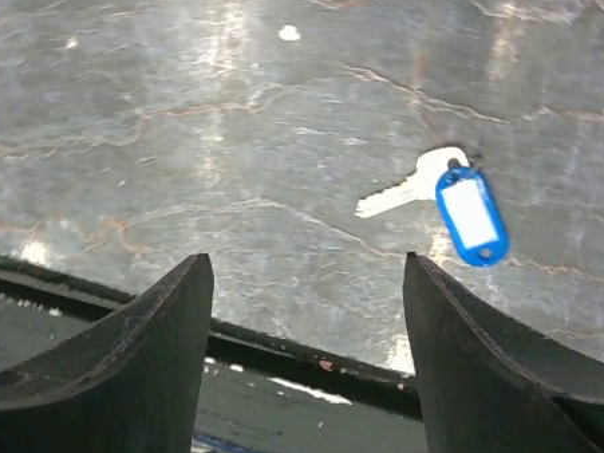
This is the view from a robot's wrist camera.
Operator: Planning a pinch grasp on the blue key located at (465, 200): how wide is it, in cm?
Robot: 2.1cm
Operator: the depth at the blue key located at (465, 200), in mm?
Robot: 242mm
